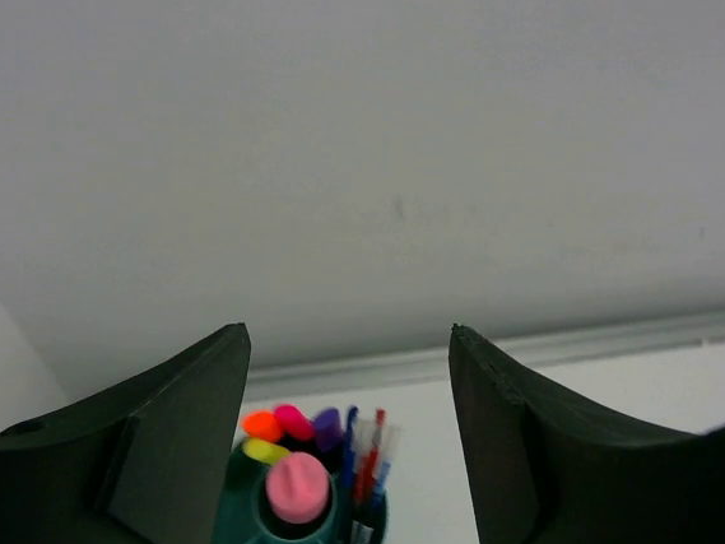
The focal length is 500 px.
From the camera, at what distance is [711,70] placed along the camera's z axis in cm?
43.0

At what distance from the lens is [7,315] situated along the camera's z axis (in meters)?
0.479

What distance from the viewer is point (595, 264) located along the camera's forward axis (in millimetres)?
606

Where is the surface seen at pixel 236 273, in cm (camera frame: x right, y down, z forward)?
(-12.7, 0.1, 50.4)

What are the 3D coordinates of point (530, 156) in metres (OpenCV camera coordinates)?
(0.157, -0.108, 0.464)

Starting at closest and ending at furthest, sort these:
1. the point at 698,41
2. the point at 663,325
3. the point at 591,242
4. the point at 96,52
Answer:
the point at 96,52 → the point at 698,41 → the point at 591,242 → the point at 663,325

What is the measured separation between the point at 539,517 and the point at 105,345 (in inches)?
22.26

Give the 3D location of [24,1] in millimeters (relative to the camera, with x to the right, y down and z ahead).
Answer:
(-205, -164, 302)

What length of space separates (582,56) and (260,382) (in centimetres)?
47.0

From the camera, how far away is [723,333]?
27.26 inches

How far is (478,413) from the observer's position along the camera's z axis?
0.111 metres

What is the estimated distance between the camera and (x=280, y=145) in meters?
0.407

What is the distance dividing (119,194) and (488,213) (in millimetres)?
344

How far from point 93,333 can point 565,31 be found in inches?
20.73

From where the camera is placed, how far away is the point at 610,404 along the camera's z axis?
23.23 inches

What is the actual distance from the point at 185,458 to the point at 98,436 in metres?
0.034

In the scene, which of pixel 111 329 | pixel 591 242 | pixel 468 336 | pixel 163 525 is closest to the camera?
pixel 163 525

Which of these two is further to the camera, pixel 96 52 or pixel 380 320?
pixel 380 320

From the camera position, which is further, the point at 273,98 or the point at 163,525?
the point at 273,98

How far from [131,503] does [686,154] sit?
1.896 ft

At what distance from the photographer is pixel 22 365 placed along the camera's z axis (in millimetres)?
496

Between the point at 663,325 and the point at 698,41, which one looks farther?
the point at 663,325

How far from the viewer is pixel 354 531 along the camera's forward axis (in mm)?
408
